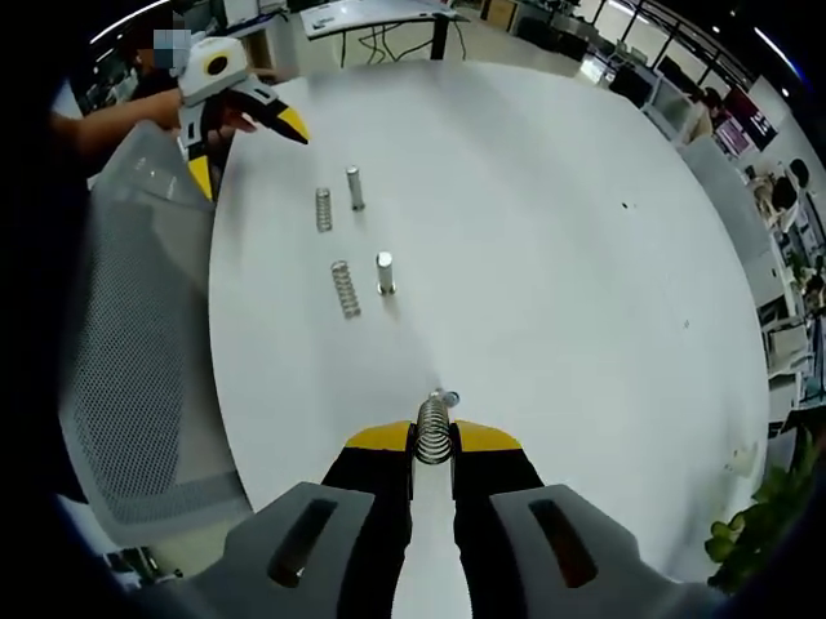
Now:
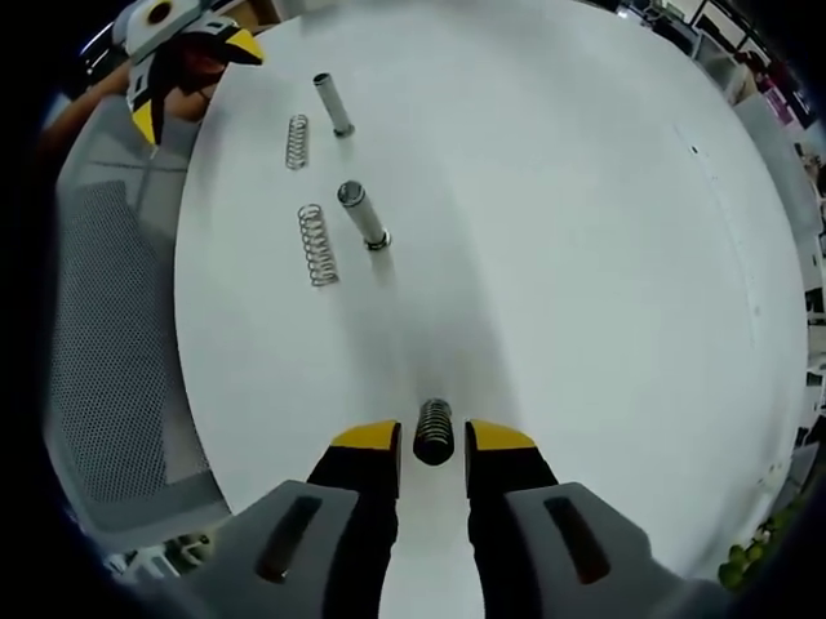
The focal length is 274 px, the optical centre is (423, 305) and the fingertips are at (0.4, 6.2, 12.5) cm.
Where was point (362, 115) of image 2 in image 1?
[373, 192]
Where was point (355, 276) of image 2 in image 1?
[373, 312]
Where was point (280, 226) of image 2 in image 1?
[311, 277]
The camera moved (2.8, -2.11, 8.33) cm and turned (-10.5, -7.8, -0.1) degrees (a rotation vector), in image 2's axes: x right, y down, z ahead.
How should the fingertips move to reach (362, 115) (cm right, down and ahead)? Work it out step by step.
Same point in image 1: (373, 192)
Lens distortion: too large to triangulate
Depth by eye ~ 17.5 cm
Right of the camera ~ -4.9 cm
Down from the camera ~ -15.0 cm
Offset = (right, down, depth) - fingertips = (-4.9, -15.0, 17.5) - (0.4, 6.2, 12.5) = (-5.3, -21.2, 5.0) cm
Between the fingers? no
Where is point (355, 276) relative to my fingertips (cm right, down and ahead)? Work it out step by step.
Same point in image 1: (373, 312)
Lens distortion: small
Corrected for the turn = (373, 312) rotated by (10.5, 7.8, 0.1) degrees = (411, 262)
Shift in x = 411 - 355 = 56 px
Pixels from centre = 411 - 423 = -12 px
Depth = (focal length * move right - pixels from centre * move ahead) / shift = (274 * 2.8 - (-12) * 8.33) / 56 = (767.2 - (-99.96)) / 56 = 867.16 / 56 = 15.5 cm
Right of the camera = (x - centre x) * depth / focal length = (355 - 423) * 15.5 / 274 = -3.8 cm
Down from the camera = (y - centre y) * depth / focal length = (276 - 305) * 15.5 / 274 = -1.6 cm
Offset = (right, down, depth) - fingertips = (-3.8, -1.6, 15.5) - (0.4, 6.2, 12.5) = (-4.2, -7.8, 3.0) cm
Between the fingers? no
